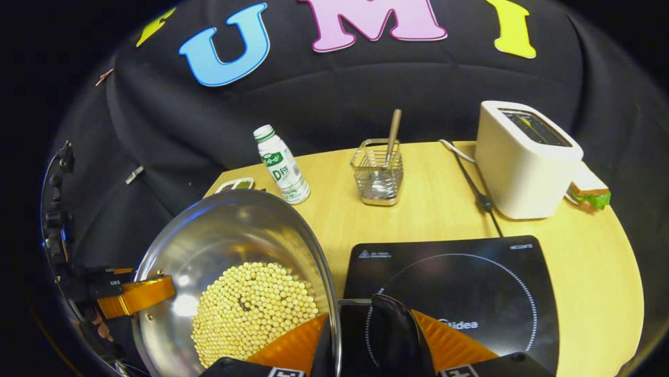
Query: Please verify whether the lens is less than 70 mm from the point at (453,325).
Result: no
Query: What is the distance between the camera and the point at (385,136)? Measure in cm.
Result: 70.0 cm
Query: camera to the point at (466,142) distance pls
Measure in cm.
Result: 50.9 cm
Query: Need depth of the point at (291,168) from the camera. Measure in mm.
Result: 463 mm
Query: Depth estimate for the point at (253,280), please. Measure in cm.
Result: 20.5 cm
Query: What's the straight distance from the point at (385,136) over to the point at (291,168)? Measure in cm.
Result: 37.7 cm
